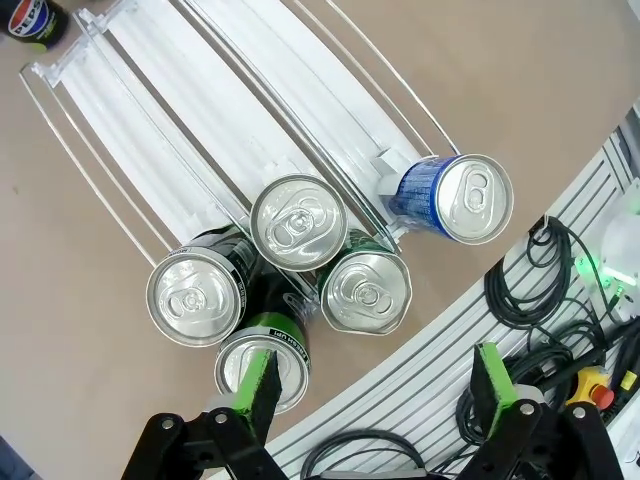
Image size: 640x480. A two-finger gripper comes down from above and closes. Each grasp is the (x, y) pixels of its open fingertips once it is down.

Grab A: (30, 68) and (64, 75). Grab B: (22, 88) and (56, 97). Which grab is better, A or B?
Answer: A

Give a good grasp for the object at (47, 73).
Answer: [[42, 88], [52, 56]]

